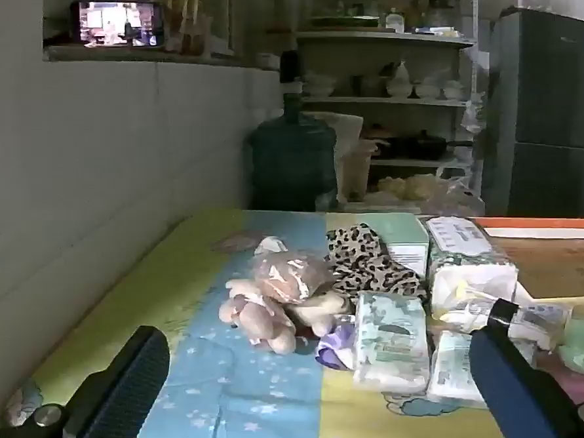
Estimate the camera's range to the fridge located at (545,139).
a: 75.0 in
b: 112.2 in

a

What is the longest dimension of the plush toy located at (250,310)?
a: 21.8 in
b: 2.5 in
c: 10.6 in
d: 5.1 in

b

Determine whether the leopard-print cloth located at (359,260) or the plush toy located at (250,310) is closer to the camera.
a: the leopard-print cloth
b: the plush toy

b

